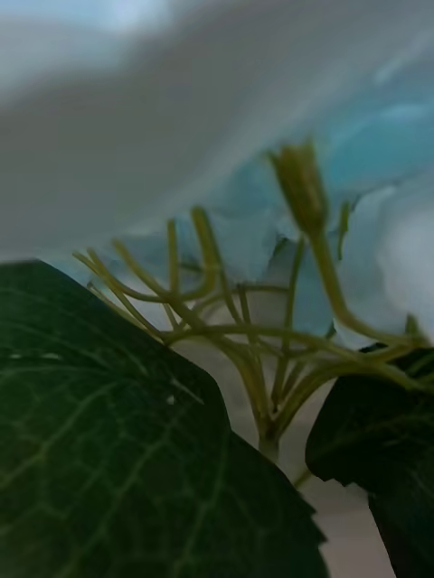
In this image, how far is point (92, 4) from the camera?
0.12 m

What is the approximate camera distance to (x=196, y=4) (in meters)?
0.11

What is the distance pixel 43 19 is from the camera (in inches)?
4.54

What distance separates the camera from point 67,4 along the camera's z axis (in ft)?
0.38

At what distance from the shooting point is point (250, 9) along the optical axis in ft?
0.35
